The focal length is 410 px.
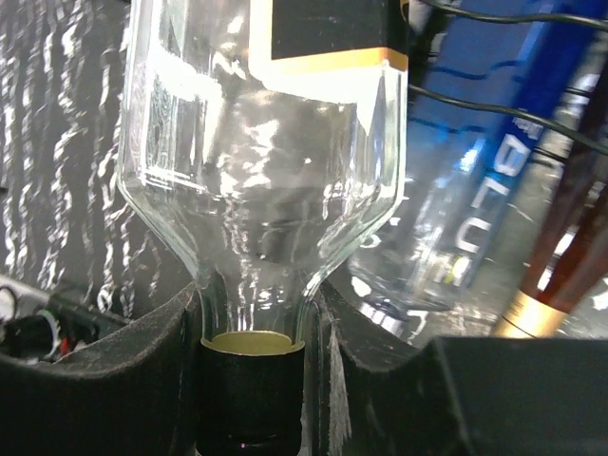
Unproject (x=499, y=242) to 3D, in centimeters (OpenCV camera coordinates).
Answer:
(13.7, 1.1, 29.7)

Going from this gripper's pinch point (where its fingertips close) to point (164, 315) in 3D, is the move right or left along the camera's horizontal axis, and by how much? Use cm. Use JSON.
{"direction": "left", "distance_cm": 1.7}

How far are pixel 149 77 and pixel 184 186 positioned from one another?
0.031 m

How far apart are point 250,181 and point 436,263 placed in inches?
6.46

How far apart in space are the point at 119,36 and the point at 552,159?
19.13 inches

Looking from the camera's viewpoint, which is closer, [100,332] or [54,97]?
[100,332]

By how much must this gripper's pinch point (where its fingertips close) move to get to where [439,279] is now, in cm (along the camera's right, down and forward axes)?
(9.5, 1.1, 9.7)

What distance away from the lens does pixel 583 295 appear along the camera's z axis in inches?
9.25

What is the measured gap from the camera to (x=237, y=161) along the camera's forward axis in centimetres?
10.6

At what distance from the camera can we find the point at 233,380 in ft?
0.335

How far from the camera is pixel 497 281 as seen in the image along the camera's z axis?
0.298m

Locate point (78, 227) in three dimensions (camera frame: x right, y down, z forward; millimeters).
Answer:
(-309, -1, 546)

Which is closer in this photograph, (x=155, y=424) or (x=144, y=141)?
(x=155, y=424)

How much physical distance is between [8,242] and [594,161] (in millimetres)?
767

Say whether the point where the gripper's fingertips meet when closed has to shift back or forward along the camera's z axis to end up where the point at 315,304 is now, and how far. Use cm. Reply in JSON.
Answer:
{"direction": "back", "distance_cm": 3.8}

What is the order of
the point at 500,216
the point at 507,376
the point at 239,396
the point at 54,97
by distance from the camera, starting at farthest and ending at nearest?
the point at 54,97, the point at 500,216, the point at 239,396, the point at 507,376

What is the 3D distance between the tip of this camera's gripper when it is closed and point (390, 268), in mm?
126

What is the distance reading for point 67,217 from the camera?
557 mm

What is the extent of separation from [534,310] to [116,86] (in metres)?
0.500

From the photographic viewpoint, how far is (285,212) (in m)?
0.109

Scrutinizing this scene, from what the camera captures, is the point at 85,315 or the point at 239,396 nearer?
the point at 239,396

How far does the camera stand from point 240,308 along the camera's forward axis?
0.370 feet

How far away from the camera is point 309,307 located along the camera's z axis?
11.7cm

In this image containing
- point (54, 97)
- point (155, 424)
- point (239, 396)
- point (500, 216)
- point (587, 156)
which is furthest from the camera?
point (54, 97)

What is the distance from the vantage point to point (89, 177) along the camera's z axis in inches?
20.87

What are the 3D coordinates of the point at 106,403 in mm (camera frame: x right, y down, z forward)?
(-25, 22, 50)

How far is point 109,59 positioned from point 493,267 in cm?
49.5
